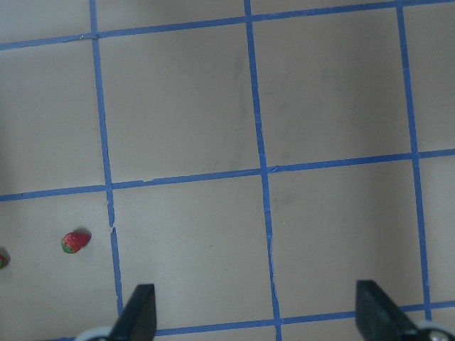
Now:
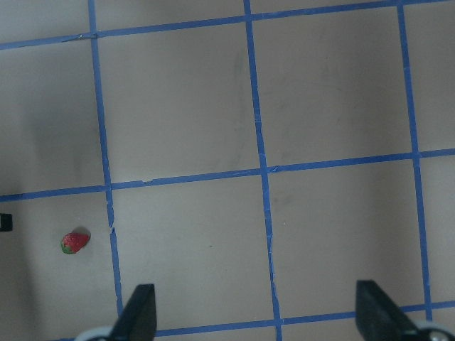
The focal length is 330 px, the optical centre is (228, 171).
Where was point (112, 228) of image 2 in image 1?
[113, 227]
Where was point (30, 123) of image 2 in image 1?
[32, 123]
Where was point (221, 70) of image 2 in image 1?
[221, 71]
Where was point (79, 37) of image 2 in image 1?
[81, 37]
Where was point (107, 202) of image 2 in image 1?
[108, 201]
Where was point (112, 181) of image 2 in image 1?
[113, 181]
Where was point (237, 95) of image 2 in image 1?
[238, 95]
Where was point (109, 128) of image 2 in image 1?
[109, 128]
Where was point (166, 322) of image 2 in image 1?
[166, 322]
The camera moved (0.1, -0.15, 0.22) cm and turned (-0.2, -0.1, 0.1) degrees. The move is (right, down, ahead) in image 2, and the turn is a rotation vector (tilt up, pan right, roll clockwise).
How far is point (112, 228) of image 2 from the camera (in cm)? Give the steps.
In image 1: (113, 227)
Lens distortion: small
Corrected for the turn = (113, 227) rotated by (0.2, 0.1, -0.1) degrees = (114, 226)
Parallax in x = 114 - 112 = 2 px, too small to triangulate
Estimated depth: about 50.9 cm
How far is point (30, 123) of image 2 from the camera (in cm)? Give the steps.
In image 1: (32, 123)
Lens distortion: small
Corrected for the turn = (32, 123) rotated by (0.2, 0.1, -0.1) degrees = (33, 122)
Parallax in x = 33 - 30 = 3 px, too small to triangulate
Estimated depth: about 50.8 cm
